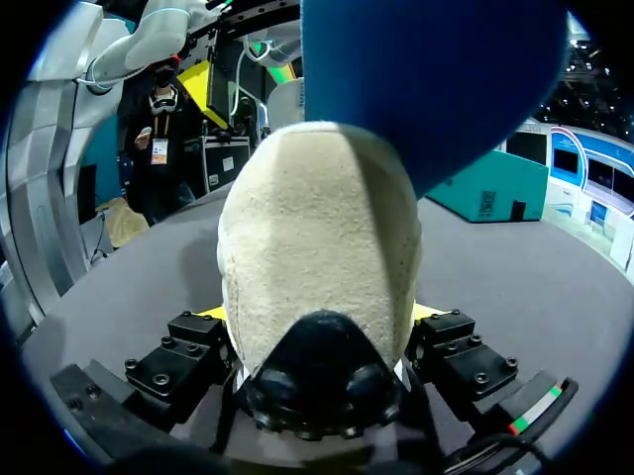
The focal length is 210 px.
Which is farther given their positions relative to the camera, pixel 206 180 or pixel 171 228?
pixel 206 180

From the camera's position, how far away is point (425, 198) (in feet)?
1.550

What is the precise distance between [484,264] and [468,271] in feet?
0.117

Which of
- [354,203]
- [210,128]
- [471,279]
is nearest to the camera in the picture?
[354,203]

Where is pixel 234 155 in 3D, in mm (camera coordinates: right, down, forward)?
(-1068, -879, 2325)

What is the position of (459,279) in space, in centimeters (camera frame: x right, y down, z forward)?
(13.8, 5.2, 17.4)

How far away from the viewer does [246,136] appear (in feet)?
8.335

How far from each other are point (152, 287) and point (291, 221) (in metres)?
0.207

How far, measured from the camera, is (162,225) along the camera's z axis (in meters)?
0.333

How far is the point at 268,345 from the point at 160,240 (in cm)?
32.1

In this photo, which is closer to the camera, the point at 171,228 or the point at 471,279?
the point at 471,279

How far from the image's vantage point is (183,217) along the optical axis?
0.373 meters

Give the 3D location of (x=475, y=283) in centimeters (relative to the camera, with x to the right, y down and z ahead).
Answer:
(15.3, 5.6, 16.3)

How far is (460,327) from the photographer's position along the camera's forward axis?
6.2 centimetres

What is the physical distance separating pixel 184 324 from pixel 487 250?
1.049 ft

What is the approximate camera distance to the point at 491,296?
14.0cm

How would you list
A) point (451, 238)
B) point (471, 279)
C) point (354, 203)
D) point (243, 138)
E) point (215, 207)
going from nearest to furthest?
point (354, 203), point (471, 279), point (451, 238), point (215, 207), point (243, 138)

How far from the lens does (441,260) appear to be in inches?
8.25

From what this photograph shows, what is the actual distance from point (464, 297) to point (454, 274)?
38 millimetres

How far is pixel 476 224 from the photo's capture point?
1.010ft

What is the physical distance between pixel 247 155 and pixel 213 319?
290.6 centimetres

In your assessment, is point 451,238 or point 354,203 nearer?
point 354,203

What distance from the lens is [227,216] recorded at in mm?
61
